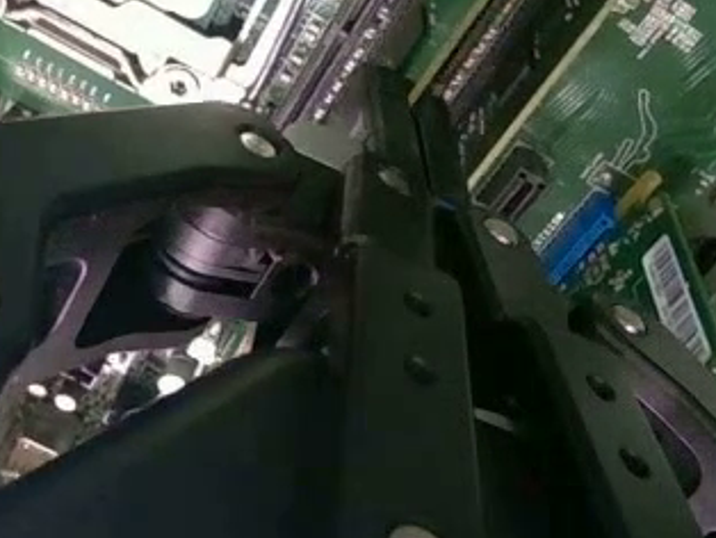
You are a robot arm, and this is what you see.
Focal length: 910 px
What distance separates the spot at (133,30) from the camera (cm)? 18.0 cm.
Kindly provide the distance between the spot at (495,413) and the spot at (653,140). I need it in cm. I'd say 11.0 cm.
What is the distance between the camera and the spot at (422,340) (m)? I'd estimate 0.090 m.
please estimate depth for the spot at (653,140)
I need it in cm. It's 18.9 cm away.
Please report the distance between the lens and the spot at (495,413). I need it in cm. 9.9 cm or so.
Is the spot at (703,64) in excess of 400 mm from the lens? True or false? false
